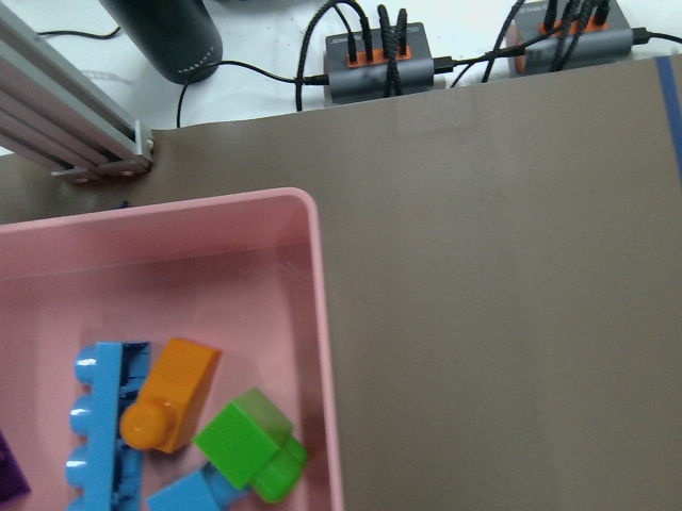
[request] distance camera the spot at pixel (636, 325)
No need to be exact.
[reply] About 32 cm.
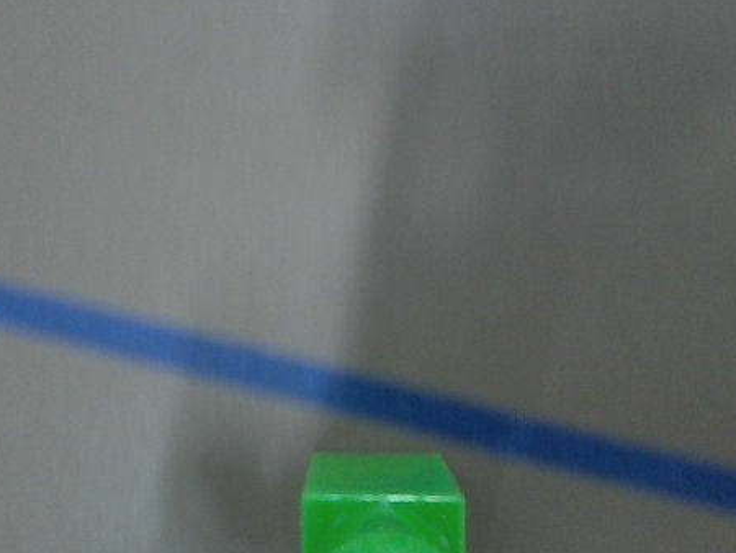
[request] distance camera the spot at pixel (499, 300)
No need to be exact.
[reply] About 20 cm.
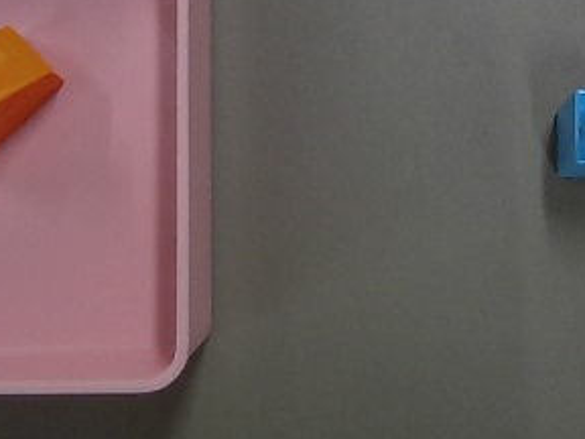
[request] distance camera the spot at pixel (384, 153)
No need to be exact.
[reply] About 42 cm.
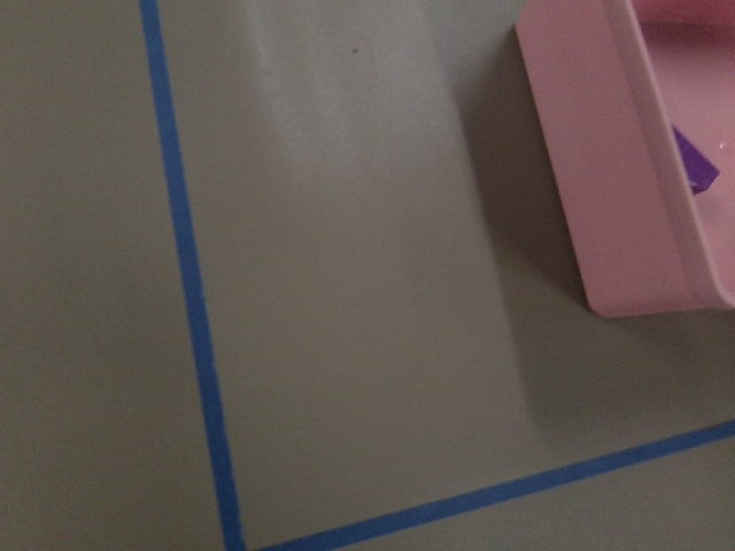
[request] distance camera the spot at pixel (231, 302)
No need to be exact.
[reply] About 29 cm.
